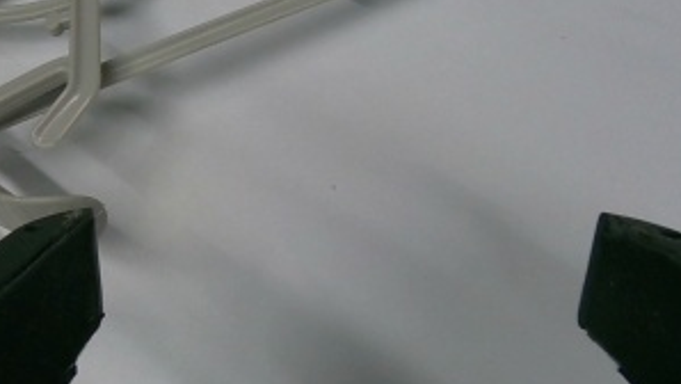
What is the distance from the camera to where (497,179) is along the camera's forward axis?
179 millimetres

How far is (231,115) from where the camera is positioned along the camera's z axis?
0.190 metres

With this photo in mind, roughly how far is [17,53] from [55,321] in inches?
7.32

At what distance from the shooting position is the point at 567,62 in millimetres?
205

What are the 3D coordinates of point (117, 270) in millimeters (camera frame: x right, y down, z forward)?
(-74, 26, 159)

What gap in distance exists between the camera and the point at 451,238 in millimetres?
168

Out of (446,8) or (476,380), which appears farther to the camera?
(446,8)

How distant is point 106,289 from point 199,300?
32 millimetres

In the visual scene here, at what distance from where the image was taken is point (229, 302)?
15.6 cm

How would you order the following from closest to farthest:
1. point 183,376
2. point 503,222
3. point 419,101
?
point 183,376 → point 503,222 → point 419,101

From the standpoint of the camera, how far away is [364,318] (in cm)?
15.5

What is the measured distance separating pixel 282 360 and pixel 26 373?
9.4cm

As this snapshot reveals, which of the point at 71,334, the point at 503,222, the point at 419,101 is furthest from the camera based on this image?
the point at 419,101

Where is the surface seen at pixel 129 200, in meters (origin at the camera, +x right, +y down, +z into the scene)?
(-0.076, 0.003, 0.172)

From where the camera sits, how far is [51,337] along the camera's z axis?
0.218 feet

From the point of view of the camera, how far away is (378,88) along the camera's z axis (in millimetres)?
197

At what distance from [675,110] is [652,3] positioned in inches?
2.21

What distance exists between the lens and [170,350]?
148 millimetres

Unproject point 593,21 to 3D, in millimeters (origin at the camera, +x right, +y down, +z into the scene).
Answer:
(104, -71, 215)

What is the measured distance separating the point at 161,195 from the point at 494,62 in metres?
0.140

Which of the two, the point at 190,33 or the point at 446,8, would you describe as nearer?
the point at 190,33

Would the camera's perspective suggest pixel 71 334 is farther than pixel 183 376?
No

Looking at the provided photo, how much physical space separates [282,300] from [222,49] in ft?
0.365
